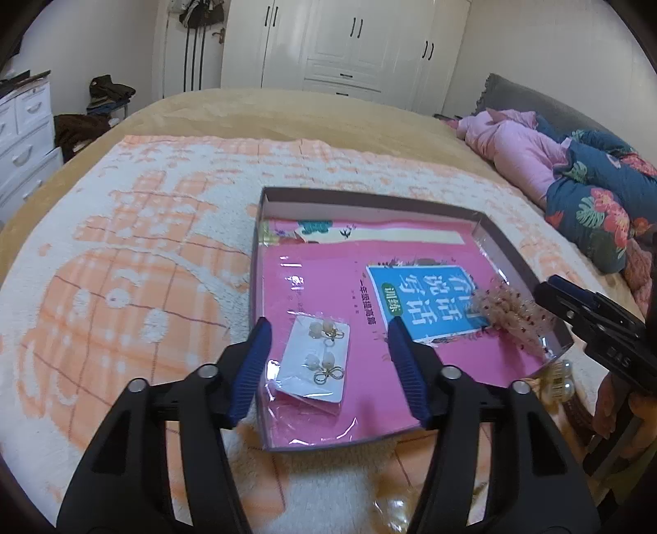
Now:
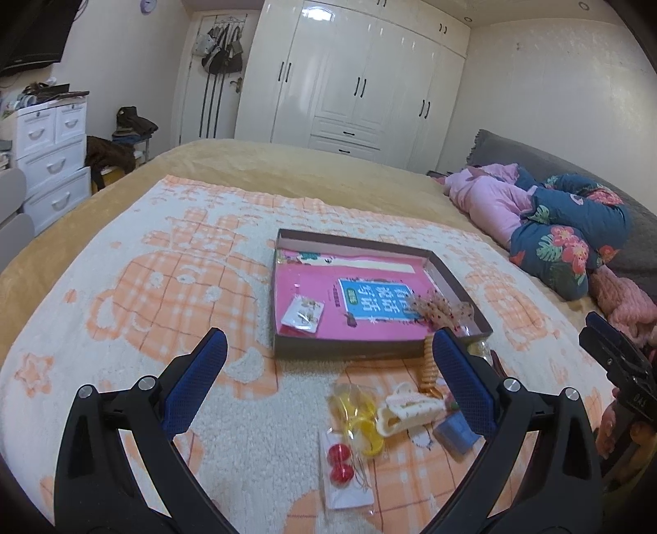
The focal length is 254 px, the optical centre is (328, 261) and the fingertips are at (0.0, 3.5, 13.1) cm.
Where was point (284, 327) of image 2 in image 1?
[281, 398]
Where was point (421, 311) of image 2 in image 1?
[492, 316]
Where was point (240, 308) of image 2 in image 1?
[199, 353]
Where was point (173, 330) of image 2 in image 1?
[103, 401]
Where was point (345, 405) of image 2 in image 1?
[399, 522]
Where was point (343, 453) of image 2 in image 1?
out of view
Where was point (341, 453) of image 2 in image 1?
out of view
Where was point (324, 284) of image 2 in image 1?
[345, 278]
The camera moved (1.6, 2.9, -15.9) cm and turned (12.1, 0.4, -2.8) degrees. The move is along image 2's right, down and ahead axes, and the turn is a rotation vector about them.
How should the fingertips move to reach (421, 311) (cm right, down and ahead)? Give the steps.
In image 1: (492, 316)
Lens distortion: too large to triangulate
Depth ≈ 34.2 cm
Right of the camera ≈ 13.4 cm
Down from the camera ≈ 7.2 cm
From the fingertips = (right, down, depth) − fingertips = (13.4, 7.2, 34.2) − (0.0, 3.5, 13.1) = (13.4, 3.7, 21.1) cm
Between the fingers? no
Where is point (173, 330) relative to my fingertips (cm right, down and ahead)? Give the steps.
In image 1: (103, 401)
Lens distortion: too large to triangulate
Depth ≈ 23.2 cm
Right of the camera ≈ -16.9 cm
Down from the camera ≈ 7.5 cm
From the fingertips = (right, down, depth) − fingertips = (-16.9, 7.5, 23.2) − (0.0, 3.5, 13.1) = (-16.9, 4.0, 10.1) cm
Between the fingers? no
